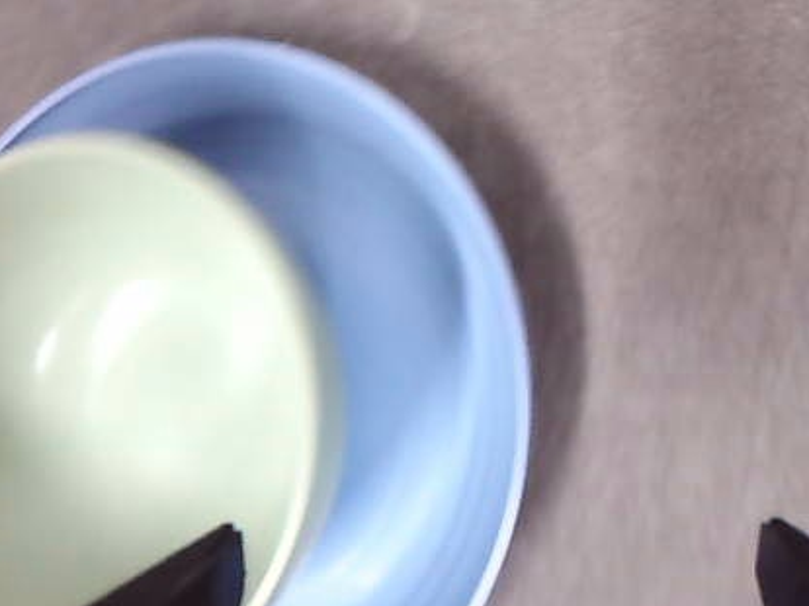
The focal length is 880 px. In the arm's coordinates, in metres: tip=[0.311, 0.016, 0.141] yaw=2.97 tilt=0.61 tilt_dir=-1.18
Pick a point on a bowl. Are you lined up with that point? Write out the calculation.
Bowl: at (83, 403)
Where the gripper would land, going straight down: (652, 511)
Error right in the picture ≈ -0.175 m
Error up in the picture ≈ 0.030 m
Picture right, in the arm's axes = (cos(yaw), sin(yaw)) = (cos(2.97), sin(2.97)) = (-0.985, 0.171)
Picture up, in the arm's axes = (-sin(yaw), cos(yaw)) = (-0.171, -0.985)
Move = error right * picture right + error up * picture up = -0.175 * (-0.985, 0.171) + 0.030 * (-0.171, -0.985) = (0.167, -0.059) m
Goal = tip + move = (0.311, 0.016) + (0.167, -0.059) = (0.478, -0.043) m
Distance to move = sqrt(0.167^2 + (-0.059)^2) = 0.177 m
Lined up (within 0.02 m)? 0.177 >= 0.02, so no
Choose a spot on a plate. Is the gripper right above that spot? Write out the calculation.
Plate: at (415, 462)
Where the gripper would land, going straight down: (652, 511)
Error right in the picture ≈ -0.063 m
Error up in the picture ≈ 0.012 m
Picture right, in the arm's axes = (cos(yaw), sin(yaw)) = (cos(2.97), sin(2.97)) = (-0.985, 0.171)
Picture up, in the arm's axes = (-sin(yaw), cos(yaw)) = (-0.171, -0.985)
Move = error right * picture right + error up * picture up = -0.063 * (-0.985, 0.171) + 0.012 * (-0.171, -0.985) = (0.060, -0.023) m
Goal = tip + move = (0.311, 0.016) + (0.060, -0.023) = (0.371, -0.007) m
Distance to move = sqrt(0.060^2 + (-0.023)^2) = 0.064 m
Lined up (within 0.02 m)? 0.064 >= 0.02, so no
